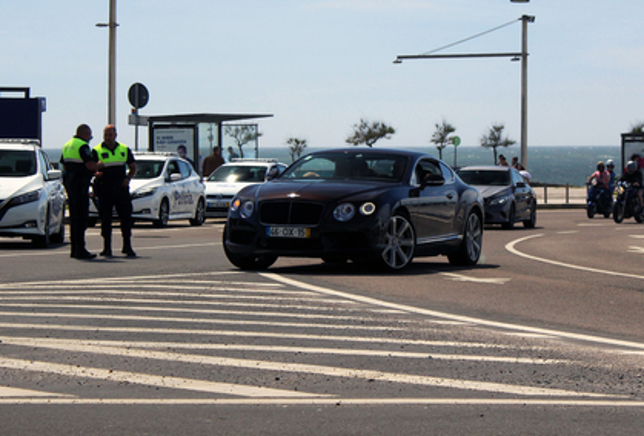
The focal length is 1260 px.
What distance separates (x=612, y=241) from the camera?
77.6ft

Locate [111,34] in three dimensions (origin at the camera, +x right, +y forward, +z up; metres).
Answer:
(-6.10, 36.50, 5.32)

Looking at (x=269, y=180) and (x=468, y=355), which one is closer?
(x=468, y=355)

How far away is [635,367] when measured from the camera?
7734mm

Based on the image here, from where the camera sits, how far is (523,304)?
11.6 m

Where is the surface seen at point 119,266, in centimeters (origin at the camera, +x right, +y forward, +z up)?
(-255, 1589, -61)

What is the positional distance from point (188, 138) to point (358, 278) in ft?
95.4

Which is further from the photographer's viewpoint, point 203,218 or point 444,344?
point 203,218

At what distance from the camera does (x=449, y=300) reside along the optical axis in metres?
11.9

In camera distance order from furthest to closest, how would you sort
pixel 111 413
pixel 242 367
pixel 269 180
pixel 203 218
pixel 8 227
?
pixel 203 218 → pixel 8 227 → pixel 269 180 → pixel 242 367 → pixel 111 413

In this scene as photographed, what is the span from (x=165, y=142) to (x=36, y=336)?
34.2 metres

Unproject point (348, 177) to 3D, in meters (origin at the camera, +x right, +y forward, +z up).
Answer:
(0.32, 15.41, 0.50)

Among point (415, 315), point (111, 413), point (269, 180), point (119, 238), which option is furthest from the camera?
point (119, 238)

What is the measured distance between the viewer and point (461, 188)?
1692 centimetres

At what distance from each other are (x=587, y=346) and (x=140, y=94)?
27.8 metres

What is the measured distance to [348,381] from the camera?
7.13m

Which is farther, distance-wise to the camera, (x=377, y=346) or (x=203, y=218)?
(x=203, y=218)

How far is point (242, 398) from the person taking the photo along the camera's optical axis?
657cm

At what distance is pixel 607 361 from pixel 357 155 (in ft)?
26.5

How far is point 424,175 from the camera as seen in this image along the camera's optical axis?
15804 millimetres

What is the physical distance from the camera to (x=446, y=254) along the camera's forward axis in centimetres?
1664

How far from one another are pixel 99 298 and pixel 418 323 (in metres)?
3.20

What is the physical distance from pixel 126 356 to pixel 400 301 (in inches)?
164
